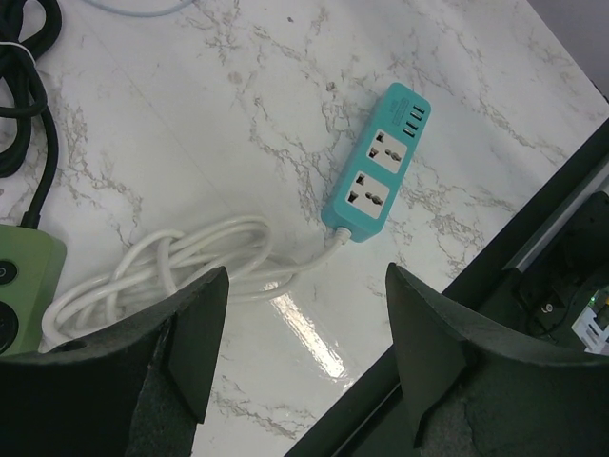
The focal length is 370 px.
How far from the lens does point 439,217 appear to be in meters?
0.378

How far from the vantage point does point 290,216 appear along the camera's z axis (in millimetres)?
331

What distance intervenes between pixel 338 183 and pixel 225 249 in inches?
4.50

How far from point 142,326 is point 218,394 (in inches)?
8.60

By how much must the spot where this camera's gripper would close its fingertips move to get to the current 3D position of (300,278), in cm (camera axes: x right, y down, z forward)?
(-0.7, 2.3, 17.0)

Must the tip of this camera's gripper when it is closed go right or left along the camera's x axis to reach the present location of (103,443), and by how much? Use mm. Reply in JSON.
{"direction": "left", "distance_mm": 35}

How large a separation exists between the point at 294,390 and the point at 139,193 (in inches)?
7.88

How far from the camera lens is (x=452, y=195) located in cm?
39.0

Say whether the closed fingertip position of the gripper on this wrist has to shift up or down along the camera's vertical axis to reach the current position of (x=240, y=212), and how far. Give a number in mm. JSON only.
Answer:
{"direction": "up", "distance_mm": 33}

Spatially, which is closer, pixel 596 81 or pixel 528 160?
pixel 528 160

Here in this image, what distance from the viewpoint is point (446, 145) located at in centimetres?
40.5

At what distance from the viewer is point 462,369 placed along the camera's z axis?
7.5cm

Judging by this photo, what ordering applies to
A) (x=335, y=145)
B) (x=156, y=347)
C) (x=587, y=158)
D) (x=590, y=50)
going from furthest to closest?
(x=590, y=50)
(x=587, y=158)
(x=335, y=145)
(x=156, y=347)

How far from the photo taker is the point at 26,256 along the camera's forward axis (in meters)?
0.239

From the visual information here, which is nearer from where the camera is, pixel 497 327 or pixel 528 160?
pixel 497 327

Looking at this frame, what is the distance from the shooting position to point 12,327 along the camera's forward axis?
0.227 meters

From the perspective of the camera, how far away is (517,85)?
46.3 centimetres

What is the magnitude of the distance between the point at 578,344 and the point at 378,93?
13.23 inches

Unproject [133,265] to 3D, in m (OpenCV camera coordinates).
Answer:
(-0.134, 0.027, 0.281)

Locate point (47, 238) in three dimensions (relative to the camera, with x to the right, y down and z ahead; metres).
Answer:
(-0.175, 0.006, 0.246)

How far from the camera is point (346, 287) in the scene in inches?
13.01

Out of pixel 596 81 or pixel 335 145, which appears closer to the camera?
pixel 335 145

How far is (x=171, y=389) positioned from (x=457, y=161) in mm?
386

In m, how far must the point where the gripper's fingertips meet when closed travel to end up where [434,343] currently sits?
0.066

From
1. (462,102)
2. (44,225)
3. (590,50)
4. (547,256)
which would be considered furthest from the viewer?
(590,50)

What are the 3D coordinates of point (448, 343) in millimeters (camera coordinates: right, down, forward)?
(31, 25, 83)

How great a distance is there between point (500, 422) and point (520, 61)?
53.8cm
